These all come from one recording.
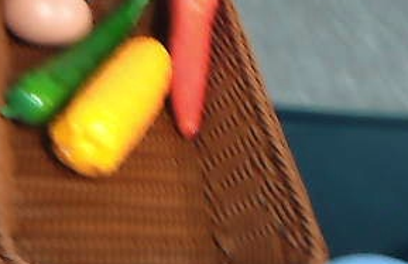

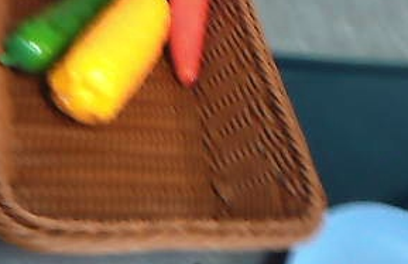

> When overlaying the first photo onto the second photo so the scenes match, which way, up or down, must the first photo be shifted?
up
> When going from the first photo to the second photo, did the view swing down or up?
down
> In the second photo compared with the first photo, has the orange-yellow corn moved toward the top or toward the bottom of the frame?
toward the top
